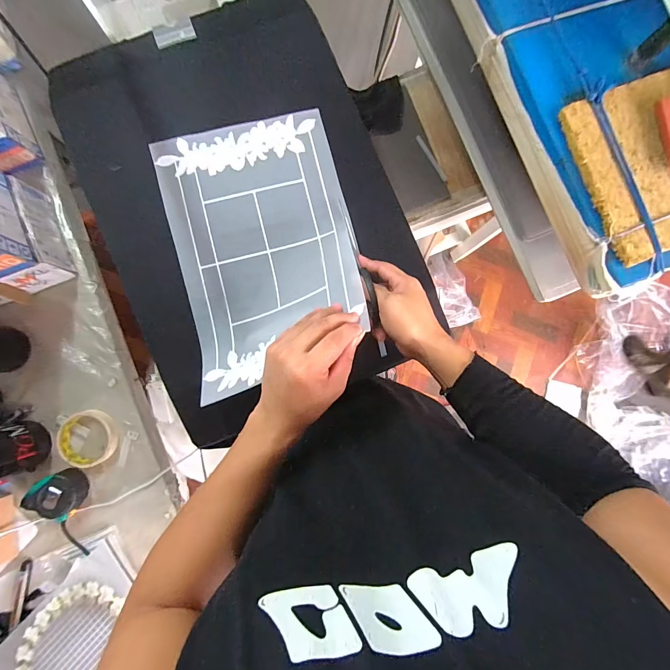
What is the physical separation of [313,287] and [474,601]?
36.1 centimetres

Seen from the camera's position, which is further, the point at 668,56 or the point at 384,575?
the point at 668,56

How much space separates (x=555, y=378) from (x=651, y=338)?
0.470m

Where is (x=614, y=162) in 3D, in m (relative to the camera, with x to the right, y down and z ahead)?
(0.307, -0.190, 0.369)

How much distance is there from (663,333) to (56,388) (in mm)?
2146

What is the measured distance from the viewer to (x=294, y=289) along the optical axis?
46.6 centimetres

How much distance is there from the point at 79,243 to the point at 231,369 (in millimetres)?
442

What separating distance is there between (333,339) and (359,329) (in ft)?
0.140

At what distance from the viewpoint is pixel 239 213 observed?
488mm

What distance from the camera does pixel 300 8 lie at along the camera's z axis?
0.522 meters

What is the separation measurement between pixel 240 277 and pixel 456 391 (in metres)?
0.326

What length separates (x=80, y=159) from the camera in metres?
0.501

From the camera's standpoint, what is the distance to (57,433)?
1.918 ft

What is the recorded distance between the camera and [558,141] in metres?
0.378

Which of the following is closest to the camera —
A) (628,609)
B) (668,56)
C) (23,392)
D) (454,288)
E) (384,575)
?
(628,609)

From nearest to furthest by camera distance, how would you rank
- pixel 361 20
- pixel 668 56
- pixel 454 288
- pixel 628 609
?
1. pixel 628 609
2. pixel 668 56
3. pixel 361 20
4. pixel 454 288

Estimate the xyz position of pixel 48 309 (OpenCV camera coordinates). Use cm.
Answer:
(-51.0, -4.5, 59.8)

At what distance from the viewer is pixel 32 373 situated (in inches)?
23.36

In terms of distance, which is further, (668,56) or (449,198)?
(449,198)

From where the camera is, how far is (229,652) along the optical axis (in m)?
0.181

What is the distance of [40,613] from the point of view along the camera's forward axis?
1.819 ft

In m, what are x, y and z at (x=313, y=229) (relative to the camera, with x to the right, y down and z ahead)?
(-0.031, -0.153, 0.485)

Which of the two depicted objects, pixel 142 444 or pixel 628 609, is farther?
pixel 142 444
